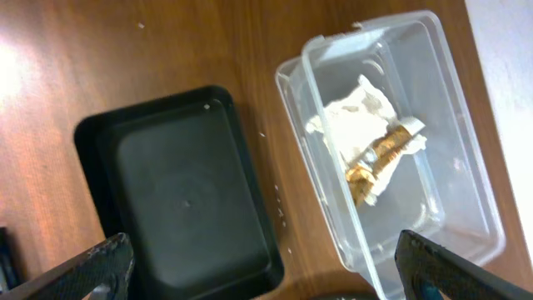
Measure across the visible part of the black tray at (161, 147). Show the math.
True span ≈ 19.4 cm
Edges: (104, 228), (255, 180)
Span in pixels = √((255 − 104)² + (228 − 180)²) = 158 px
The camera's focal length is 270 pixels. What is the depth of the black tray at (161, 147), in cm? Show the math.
Depth = focal length × true span ÷ span in pixels = 270 × 19.4 ÷ 158 = 33.2 cm
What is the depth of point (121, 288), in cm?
8.8
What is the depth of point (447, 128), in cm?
36.5
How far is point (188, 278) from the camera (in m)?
0.357
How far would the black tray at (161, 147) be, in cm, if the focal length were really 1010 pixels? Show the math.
Depth = focal length × true span ÷ span in pixels = 1010 × 19.4 ÷ 158 = 124.0 cm
